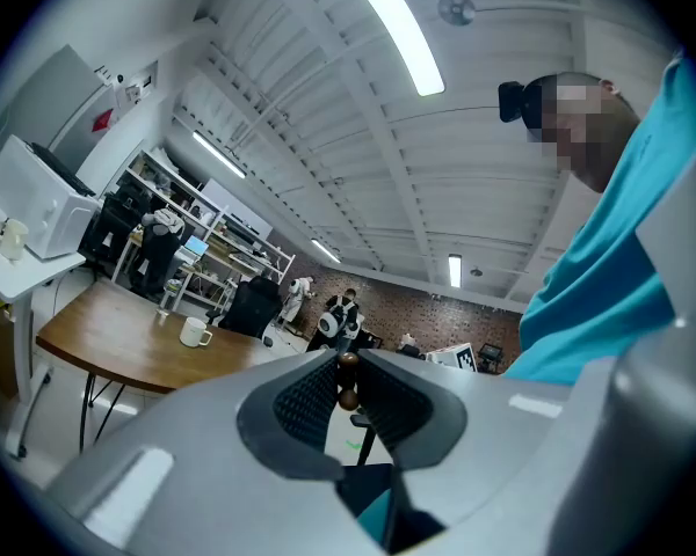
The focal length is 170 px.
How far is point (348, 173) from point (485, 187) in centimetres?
222.9

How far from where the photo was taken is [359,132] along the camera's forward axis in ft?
6.808

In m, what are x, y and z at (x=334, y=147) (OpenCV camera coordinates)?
(-0.217, -2.129, 2.434)

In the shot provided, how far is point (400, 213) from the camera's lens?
3.152 metres

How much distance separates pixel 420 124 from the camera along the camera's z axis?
1.652 metres

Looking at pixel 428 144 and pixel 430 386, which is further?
pixel 428 144

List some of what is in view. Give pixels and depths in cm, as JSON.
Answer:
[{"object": "stick", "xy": [348, 397], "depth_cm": 9.6}]

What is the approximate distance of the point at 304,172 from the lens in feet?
9.992

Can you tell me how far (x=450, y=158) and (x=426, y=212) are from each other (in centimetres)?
108.0

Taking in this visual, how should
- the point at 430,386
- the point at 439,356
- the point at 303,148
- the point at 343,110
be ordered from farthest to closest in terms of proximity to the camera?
the point at 303,148, the point at 343,110, the point at 439,356, the point at 430,386

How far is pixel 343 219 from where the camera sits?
13.030 ft

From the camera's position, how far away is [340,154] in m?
2.525

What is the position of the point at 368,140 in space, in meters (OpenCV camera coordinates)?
(0.300, -2.010, 2.139)

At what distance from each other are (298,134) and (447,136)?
2317 millimetres

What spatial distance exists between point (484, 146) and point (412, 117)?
38.42 inches

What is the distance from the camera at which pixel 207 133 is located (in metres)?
2.570

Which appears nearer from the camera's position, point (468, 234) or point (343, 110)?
point (343, 110)

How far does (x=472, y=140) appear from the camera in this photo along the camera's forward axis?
153.2 cm
